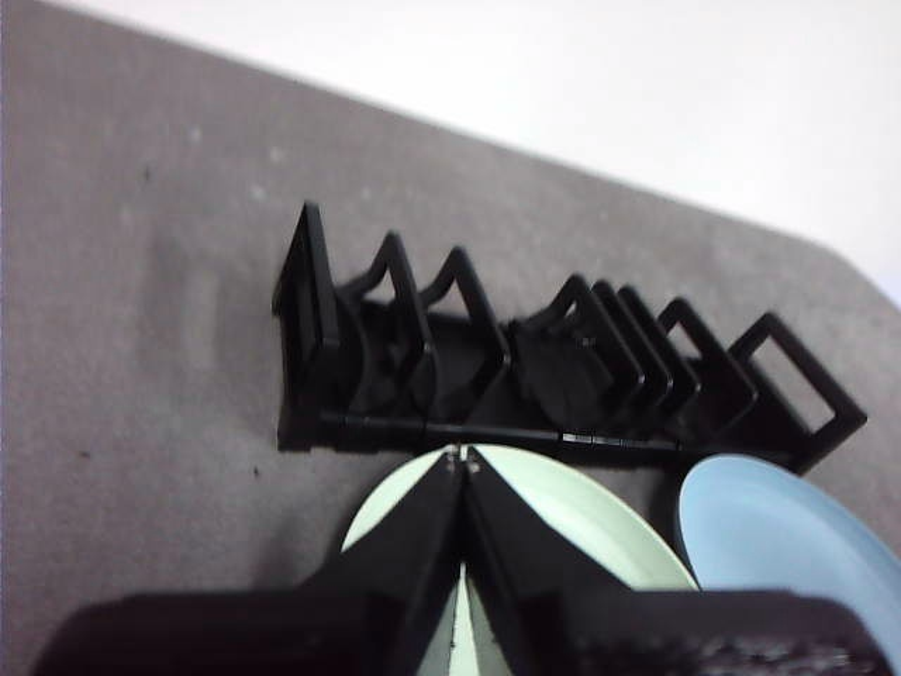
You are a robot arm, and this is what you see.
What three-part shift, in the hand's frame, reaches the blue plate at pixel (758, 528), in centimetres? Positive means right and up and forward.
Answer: [20.3, -20.4, 25.1]
